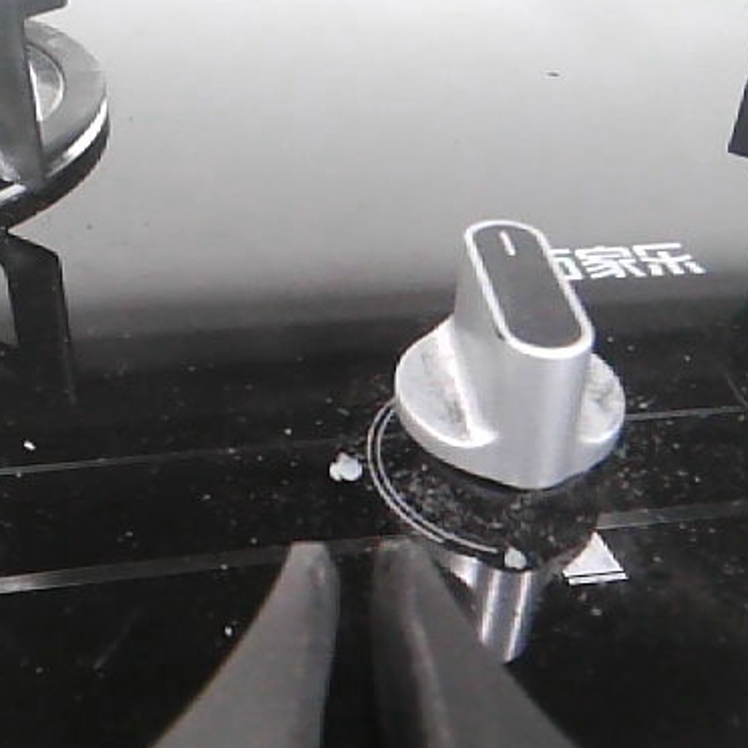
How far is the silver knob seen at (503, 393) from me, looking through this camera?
163 mm
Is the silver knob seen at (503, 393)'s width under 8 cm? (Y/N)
Y
